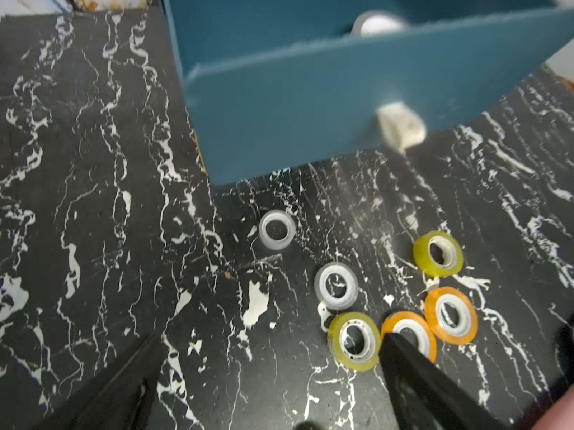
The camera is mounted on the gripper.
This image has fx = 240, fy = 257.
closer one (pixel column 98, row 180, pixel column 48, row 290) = pixel column 48, row 290
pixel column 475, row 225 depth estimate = 327 mm
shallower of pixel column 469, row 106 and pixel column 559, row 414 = pixel column 469, row 106
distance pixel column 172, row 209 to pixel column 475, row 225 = 380 mm
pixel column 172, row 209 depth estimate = 272 mm
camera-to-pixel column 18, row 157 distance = 266 mm
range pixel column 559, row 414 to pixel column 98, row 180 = 527 mm
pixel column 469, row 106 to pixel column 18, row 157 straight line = 442 mm
